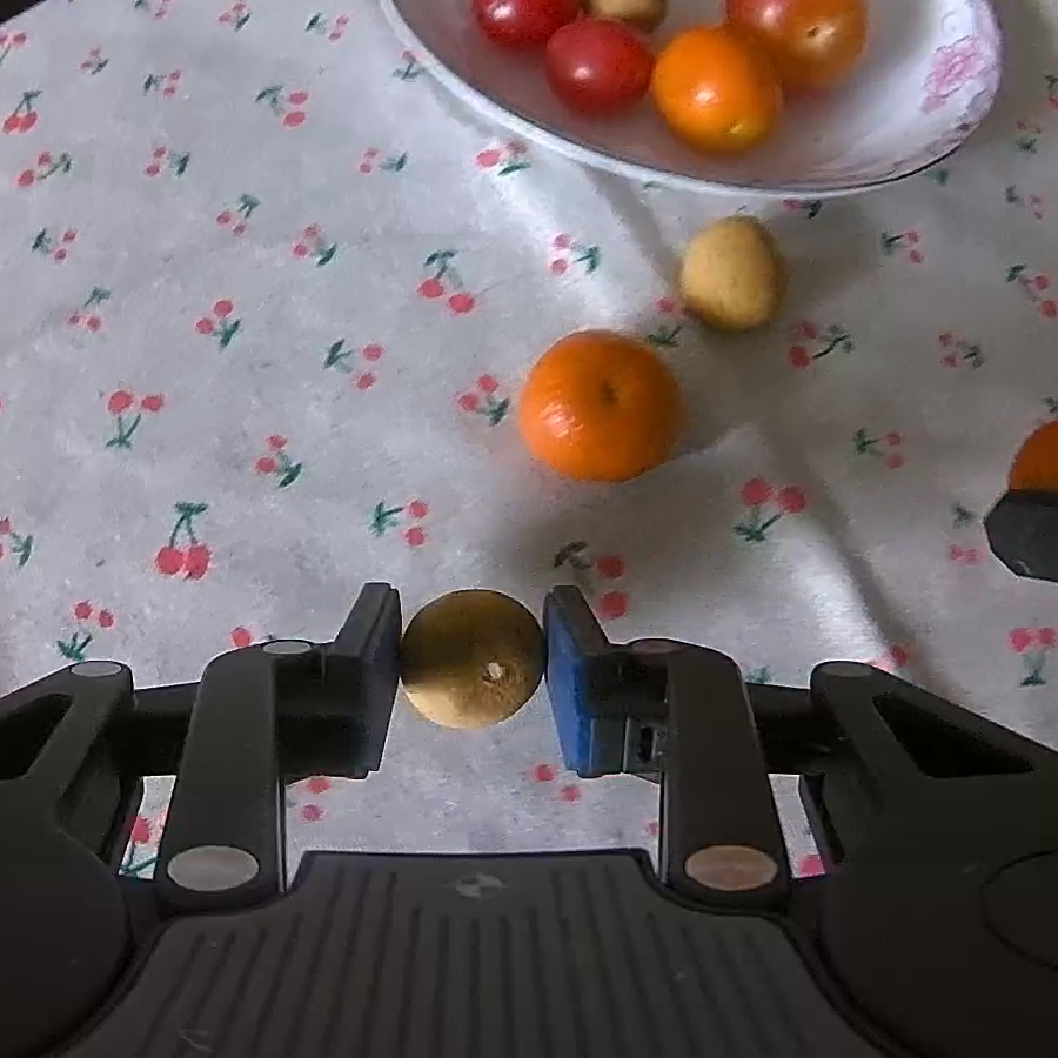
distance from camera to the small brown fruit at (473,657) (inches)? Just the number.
5.3
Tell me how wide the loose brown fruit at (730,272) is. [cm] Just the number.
2.4
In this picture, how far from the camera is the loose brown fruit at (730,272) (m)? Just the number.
0.186
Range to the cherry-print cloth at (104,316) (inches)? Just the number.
8.0
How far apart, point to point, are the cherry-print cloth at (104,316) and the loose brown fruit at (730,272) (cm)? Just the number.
14.9
